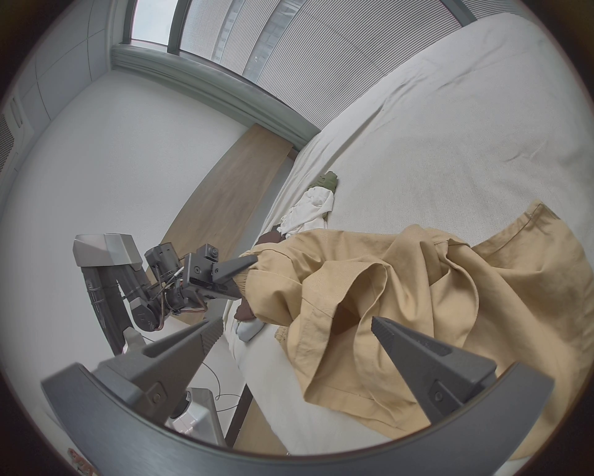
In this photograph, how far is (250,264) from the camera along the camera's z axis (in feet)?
0.684

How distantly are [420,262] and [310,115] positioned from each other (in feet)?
4.559

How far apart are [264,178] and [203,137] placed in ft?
1.970

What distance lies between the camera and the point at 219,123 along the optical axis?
1076 millimetres

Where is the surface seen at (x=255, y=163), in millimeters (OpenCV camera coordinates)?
(-297, -537, 1074)

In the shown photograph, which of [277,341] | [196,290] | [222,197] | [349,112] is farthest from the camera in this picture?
[222,197]

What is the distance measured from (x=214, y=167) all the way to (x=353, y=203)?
97.8cm

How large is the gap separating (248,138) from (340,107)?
731 mm

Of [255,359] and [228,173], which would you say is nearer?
[255,359]

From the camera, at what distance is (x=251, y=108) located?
1005 millimetres

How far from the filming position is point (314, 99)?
0.956m

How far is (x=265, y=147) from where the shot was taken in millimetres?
1145

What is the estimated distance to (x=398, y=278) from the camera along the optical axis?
0.395 feet

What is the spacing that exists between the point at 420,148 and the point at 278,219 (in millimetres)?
605

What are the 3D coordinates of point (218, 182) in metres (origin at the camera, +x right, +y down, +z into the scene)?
(-0.499, -0.356, 0.929)

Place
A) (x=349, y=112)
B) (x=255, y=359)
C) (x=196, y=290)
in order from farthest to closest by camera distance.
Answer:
(x=349, y=112)
(x=255, y=359)
(x=196, y=290)

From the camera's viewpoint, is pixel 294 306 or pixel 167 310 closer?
pixel 294 306

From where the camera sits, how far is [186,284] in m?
0.182

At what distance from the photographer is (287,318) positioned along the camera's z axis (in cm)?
17.8

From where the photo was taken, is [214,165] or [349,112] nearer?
[349,112]

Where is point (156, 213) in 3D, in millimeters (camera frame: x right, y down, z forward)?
(-827, -150, 753)

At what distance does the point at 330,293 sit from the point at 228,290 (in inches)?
6.97

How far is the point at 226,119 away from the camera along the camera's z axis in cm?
111.8
